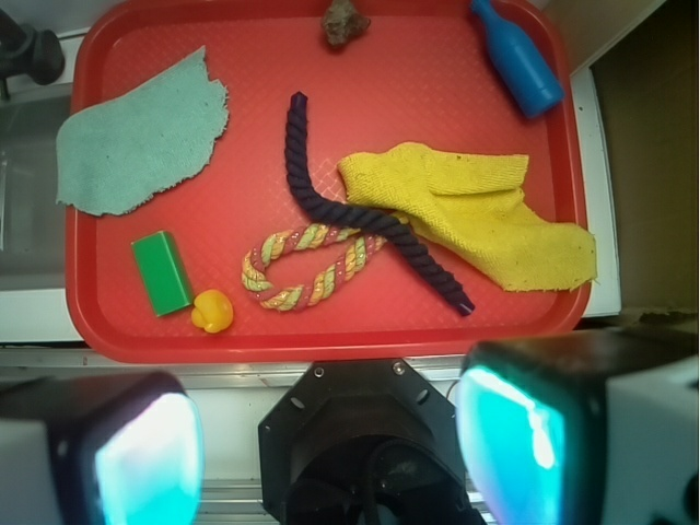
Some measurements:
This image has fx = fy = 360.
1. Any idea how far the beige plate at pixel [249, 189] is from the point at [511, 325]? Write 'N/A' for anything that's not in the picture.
N/A
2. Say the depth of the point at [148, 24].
30.8 cm
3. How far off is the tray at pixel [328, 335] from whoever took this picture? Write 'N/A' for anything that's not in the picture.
29.8 cm
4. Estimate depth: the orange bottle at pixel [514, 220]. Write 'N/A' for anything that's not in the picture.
N/A
